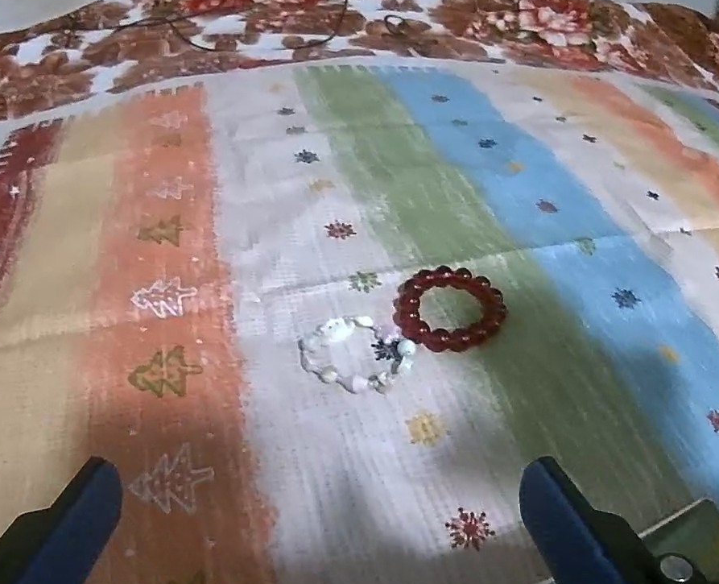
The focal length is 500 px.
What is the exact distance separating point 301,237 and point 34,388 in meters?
0.214

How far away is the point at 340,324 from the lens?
300 mm

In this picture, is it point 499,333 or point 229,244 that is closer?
point 499,333

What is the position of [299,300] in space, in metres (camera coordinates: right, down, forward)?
(-0.038, 0.006, 0.315)

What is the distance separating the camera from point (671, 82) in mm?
825

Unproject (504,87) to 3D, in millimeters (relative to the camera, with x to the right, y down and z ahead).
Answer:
(206, -287, 633)

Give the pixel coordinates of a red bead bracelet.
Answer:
[409,311]

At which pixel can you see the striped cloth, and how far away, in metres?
(183, 295), 0.311 metres

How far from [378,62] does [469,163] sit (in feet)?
0.960

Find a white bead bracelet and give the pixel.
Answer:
(345, 327)

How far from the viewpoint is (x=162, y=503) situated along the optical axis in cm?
20.4

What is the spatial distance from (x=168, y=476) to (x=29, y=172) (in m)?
0.397

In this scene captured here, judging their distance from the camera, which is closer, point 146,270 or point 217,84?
point 146,270

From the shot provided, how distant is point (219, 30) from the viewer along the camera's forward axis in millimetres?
724

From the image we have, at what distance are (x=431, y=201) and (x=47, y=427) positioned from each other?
12.97 inches

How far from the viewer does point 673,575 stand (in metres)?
0.060

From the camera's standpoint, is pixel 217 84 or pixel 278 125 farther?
pixel 217 84

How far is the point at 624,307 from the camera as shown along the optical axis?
329 mm

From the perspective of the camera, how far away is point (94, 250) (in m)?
0.341

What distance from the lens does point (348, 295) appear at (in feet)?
1.054
